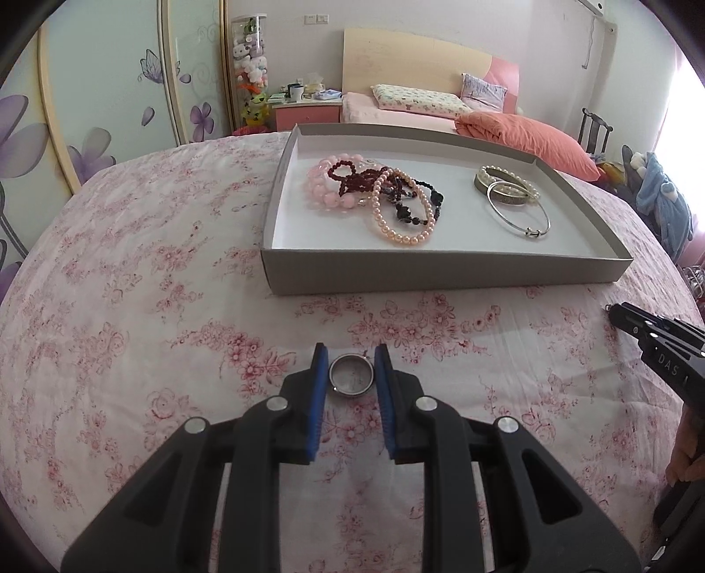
Who's closer to the camera, pixel (473, 90) or pixel (347, 510)?
Answer: Pixel (347, 510).
How far away from the viewer does pixel (262, 79) sit? Roughly is fine.
Answer: Roughly 1415 mm.
Along the viewing direction, how far away is pixel (431, 394)? Roughly is fine.
Answer: Roughly 118 mm.
So how far away from us is pixel (359, 97) in this picture? Roughly is fine.
Answer: Roughly 1554 mm.
Report the point-to-point distance between pixel (431, 394) and pixel (361, 253). Roughly is fine.
Answer: Roughly 75 mm.
Tell me which of pixel (361, 253) and pixel (154, 278) sits nearer to the lens.
Answer: Pixel (361, 253).
What's the 3D distance pixel (359, 97) to pixel (154, 278)? Roughly is fine.
Answer: Roughly 1939 mm.
